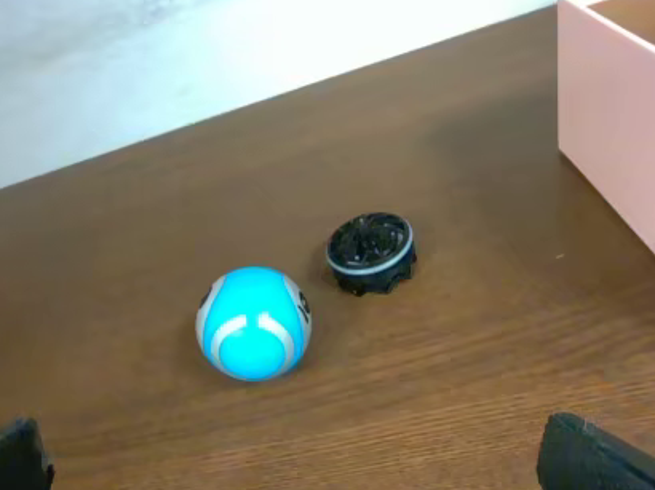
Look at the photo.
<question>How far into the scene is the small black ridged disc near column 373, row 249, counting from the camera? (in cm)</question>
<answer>30.4 cm or so.</answer>
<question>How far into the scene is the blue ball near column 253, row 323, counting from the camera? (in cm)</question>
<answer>25.0 cm or so.</answer>
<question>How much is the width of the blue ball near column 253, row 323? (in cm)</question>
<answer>I'd say 5.8 cm.</answer>
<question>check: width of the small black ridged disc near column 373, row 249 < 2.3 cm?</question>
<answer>no</answer>
